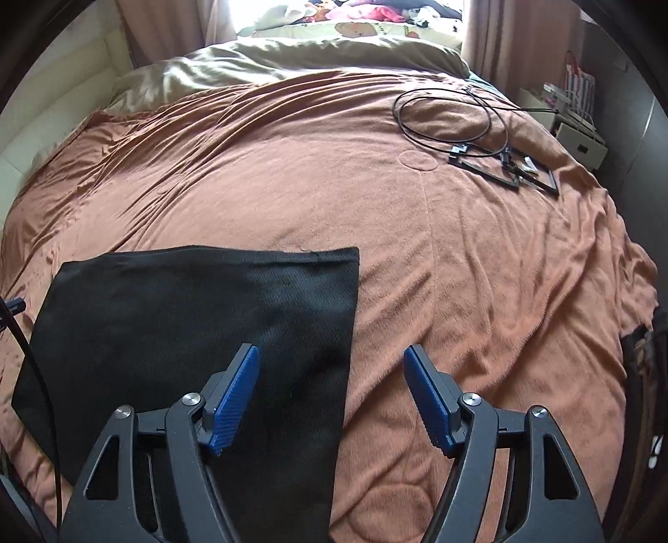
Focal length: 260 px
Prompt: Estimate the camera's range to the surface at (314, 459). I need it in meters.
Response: 0.141 m.

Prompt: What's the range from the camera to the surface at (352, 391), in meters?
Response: 0.171 m.

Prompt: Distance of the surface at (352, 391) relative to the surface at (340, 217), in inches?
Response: 7.0 in.

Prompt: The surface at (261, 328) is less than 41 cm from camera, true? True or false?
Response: True.

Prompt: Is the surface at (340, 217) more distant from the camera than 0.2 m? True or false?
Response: True.

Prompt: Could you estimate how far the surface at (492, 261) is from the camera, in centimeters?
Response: 22.7 cm.

